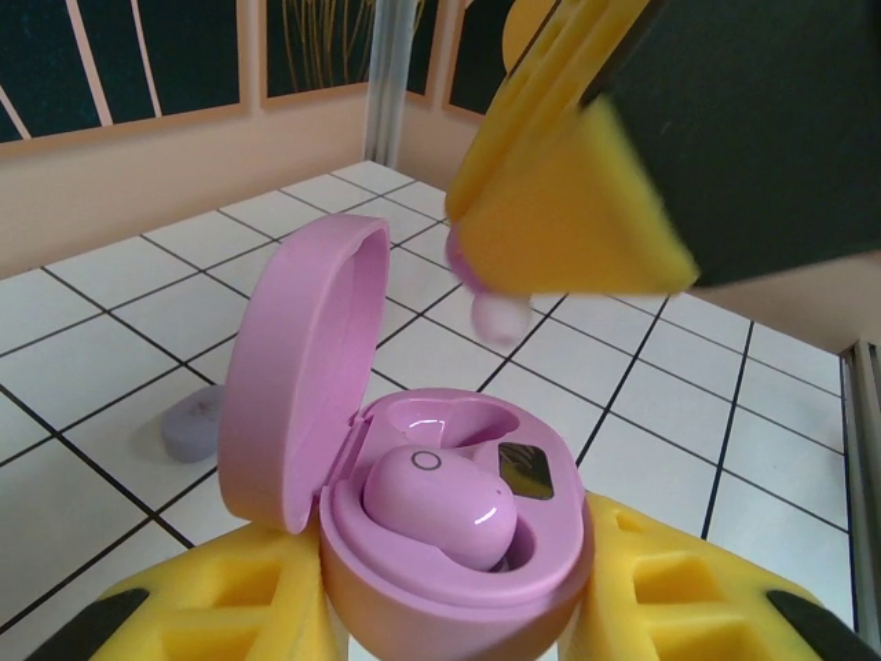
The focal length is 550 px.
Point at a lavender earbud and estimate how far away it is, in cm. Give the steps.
Location: (193, 420)
Endpoints: (192, 393), (192, 463)
Size in the image = 463 - 393 = 70 px
Actual size ≈ 4.9 cm
Depth = focal length * actual size / size in the image = 550 * 4.9 / 70 = 38.5 cm
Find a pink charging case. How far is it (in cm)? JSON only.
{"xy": [461, 579], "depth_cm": 6.4}
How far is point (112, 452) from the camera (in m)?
0.360
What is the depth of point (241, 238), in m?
0.608
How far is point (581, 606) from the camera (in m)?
0.070
